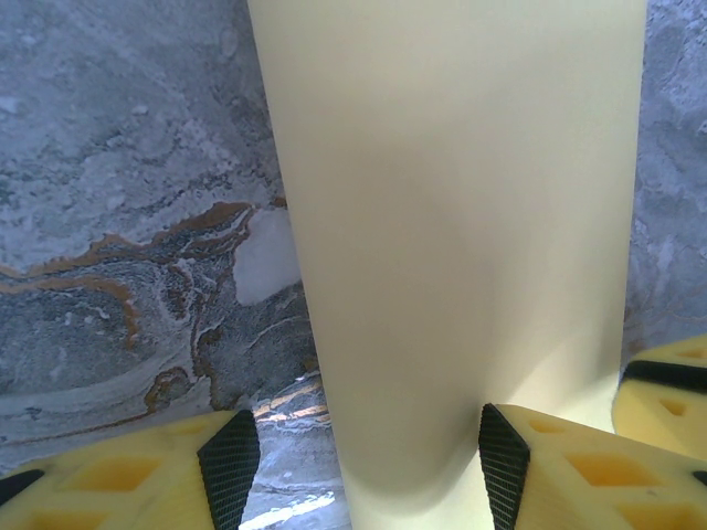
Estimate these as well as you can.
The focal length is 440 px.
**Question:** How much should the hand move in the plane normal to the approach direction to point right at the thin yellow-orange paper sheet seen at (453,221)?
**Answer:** right 18 mm / up 41 mm

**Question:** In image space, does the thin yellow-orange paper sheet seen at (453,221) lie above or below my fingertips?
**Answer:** above

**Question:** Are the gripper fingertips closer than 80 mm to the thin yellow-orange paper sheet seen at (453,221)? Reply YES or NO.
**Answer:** YES

